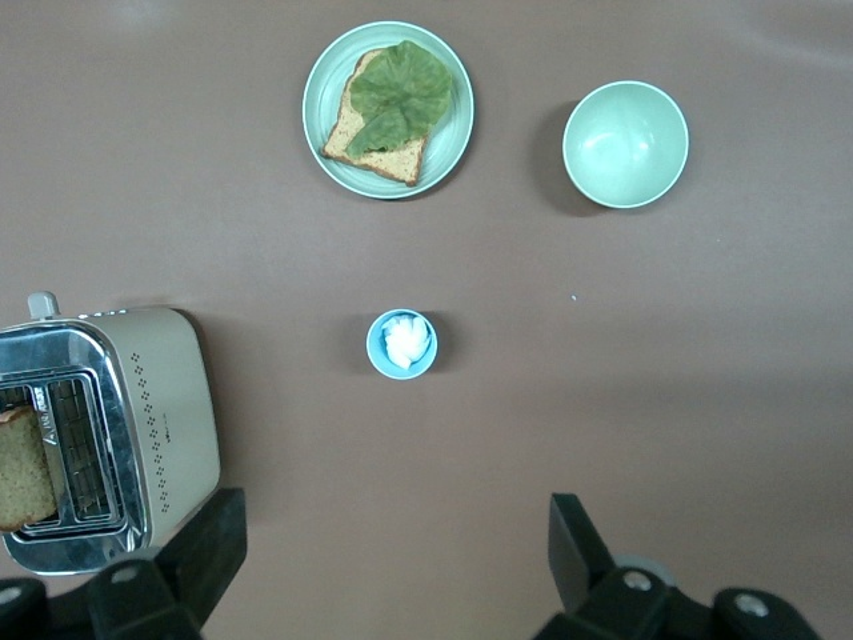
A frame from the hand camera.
Q: left/right distance from the fingertips to the toaster @ column 113, row 380
Use a full sentence.
A: Measured left/right from the fingertips, the toaster @ column 113, row 380 sits 291 mm left.
Q: Please tell me the depth of the toaster @ column 113, row 380 as seen from the camera. Use a full sentence.
A: The photo places the toaster @ column 113, row 380 at a depth of 487 mm.
